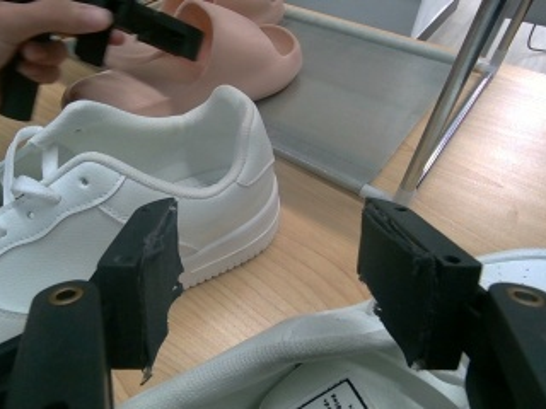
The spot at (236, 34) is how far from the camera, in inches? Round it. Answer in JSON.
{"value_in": 13}
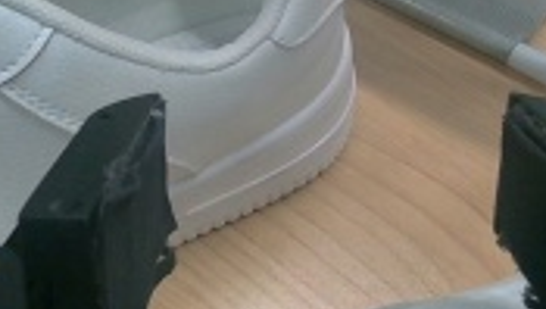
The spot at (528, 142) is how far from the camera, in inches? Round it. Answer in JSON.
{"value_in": 4}
